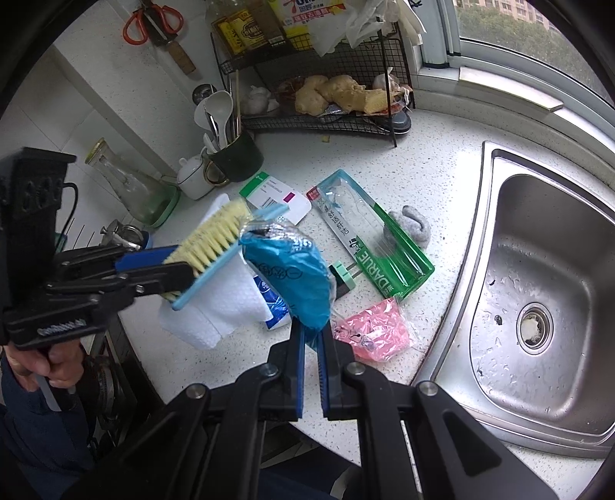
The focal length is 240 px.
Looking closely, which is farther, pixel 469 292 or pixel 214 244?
pixel 469 292

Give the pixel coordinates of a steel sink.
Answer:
(547, 269)

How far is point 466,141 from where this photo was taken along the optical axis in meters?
0.293

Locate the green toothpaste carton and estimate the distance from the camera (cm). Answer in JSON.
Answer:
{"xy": [388, 261], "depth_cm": 24.5}

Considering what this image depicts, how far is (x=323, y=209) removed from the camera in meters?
0.325

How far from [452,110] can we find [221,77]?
50.8 centimetres

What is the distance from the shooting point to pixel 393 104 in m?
0.298

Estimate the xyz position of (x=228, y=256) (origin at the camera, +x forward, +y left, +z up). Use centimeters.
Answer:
(15.1, 5.5, 0.4)

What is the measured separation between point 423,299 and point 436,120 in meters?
0.346

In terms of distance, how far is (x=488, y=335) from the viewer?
19.0cm

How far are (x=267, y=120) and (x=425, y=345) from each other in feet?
1.654

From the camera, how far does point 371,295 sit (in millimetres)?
254

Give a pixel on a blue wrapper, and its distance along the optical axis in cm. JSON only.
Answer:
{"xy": [293, 277], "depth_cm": 9.0}

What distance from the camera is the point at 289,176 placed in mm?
392

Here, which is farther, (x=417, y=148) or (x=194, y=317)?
(x=417, y=148)

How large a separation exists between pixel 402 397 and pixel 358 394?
0.61 inches

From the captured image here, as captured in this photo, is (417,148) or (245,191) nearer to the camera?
(417,148)

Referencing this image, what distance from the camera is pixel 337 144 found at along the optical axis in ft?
1.273

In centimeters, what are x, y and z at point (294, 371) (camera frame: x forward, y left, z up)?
(7.6, 0.6, -3.9)

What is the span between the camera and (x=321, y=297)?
0.096m
